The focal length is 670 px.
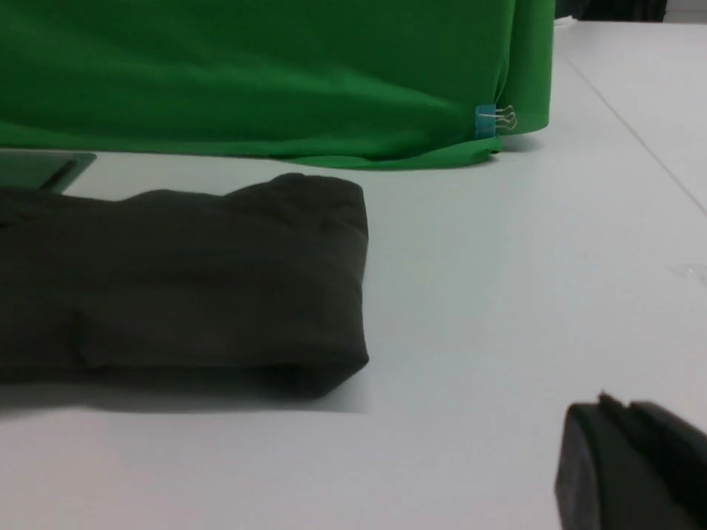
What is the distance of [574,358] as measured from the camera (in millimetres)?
406

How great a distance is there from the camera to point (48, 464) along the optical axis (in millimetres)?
333

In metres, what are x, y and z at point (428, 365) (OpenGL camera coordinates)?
(0.046, -0.061, -0.401)

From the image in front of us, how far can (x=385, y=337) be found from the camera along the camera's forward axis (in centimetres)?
42.4

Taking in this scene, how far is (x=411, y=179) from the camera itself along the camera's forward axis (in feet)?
2.085

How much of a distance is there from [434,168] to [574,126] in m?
0.206

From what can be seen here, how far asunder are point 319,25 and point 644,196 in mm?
338

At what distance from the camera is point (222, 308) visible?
38.2cm

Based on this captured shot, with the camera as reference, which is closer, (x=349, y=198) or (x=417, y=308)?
(x=417, y=308)

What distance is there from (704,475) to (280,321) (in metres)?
0.300

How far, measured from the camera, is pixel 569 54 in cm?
104.5

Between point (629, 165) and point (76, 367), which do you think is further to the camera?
point (629, 165)

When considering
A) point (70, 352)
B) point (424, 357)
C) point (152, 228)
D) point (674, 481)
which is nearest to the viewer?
point (674, 481)

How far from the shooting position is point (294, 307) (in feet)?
1.249

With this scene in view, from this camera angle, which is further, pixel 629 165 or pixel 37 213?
pixel 629 165

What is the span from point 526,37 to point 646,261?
25.8cm

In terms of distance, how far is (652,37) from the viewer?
113.5 centimetres

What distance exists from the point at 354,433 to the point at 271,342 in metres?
0.066

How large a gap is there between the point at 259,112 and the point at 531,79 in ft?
0.884

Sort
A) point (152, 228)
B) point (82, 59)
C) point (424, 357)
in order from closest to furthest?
point (424, 357) → point (152, 228) → point (82, 59)

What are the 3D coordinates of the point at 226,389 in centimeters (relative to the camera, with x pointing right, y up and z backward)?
(-7.2, -7.1, -38.0)

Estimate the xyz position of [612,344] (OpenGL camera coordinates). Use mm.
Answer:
(163, -50, -418)

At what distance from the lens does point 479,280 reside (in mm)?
482
